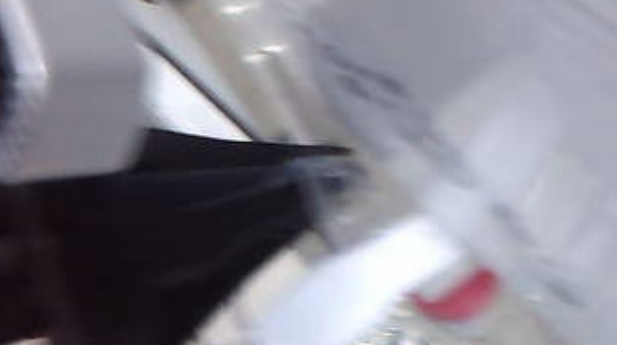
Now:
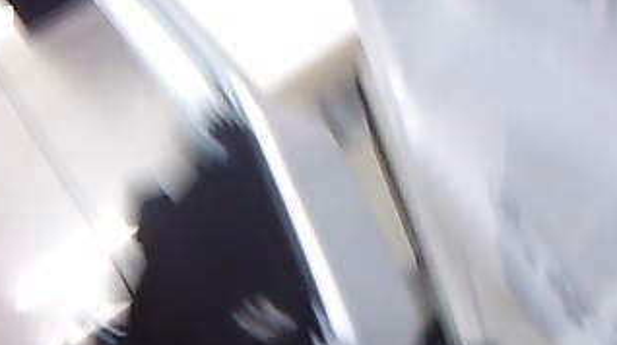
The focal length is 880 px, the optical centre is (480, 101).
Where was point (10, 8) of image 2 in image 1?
out of view
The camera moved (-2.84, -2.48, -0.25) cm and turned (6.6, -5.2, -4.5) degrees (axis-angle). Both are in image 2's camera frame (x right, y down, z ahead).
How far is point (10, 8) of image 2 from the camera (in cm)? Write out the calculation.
Match in image 1: out of view, so can't triangulate
Depth by eye ≈ 148.4 cm
